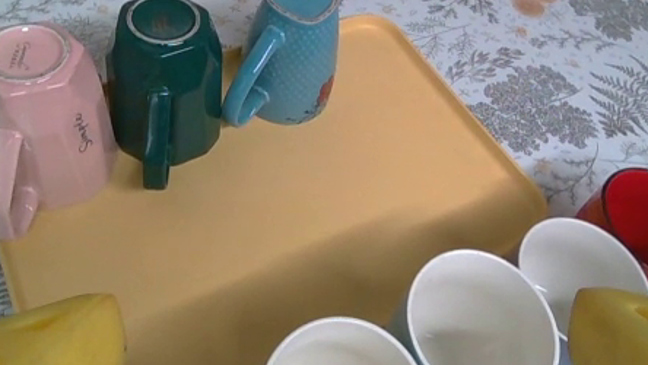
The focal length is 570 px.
Q: Tell me: which way should the gripper move sideways to avoid the tray near column 294, row 225, left or right?
A: right
B: left
A: A
Q: Is the pink mug near column 37, row 107 within 40 cm of the gripper's fingertips in a straight line?
A: Yes
B: No
A: A
Q: right or left: which way should the green mug near column 164, row 57 be moved, in this photo, to come into line with the gripper?
A: left
B: right
A: B
Q: Would the fingertips stop short of the blue mug near column 283, row 79 with the gripper advancing 67 cm?
A: Yes
B: No
A: B
Q: is the pink mug near column 37, row 107 down or up from the tray near column 294, row 225 in the frame
A: down
B: up
A: B
